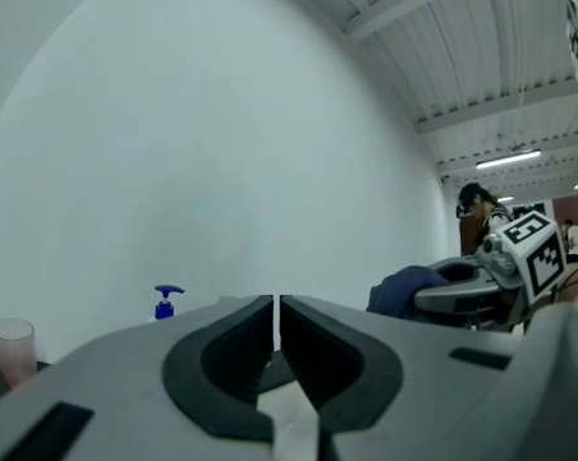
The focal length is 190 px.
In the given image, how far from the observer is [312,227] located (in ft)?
2.10

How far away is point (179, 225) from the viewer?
14.53 inches

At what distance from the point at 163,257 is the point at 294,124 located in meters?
0.57

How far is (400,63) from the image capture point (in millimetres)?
1416

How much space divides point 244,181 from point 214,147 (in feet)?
0.38

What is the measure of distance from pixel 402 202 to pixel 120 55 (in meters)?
1.66

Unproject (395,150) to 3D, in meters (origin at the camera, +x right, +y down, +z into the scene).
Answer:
(0.880, -0.626, 1.381)

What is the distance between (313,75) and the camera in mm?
708

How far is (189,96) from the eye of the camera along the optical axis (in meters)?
0.36

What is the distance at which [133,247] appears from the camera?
0.31m

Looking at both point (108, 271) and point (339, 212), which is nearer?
point (108, 271)

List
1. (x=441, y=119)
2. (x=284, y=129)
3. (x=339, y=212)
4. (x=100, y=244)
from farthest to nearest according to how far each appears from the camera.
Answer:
(x=441, y=119) > (x=339, y=212) > (x=284, y=129) > (x=100, y=244)

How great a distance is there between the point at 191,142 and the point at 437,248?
10.345 ft

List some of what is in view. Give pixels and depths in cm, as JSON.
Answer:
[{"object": "cloth", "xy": [406, 287], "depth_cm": 21.9}]

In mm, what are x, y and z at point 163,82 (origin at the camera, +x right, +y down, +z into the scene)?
(-296, -340, 315)

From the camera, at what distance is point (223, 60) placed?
414 mm

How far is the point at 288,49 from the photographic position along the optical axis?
604 millimetres

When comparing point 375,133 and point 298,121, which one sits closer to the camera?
point 298,121
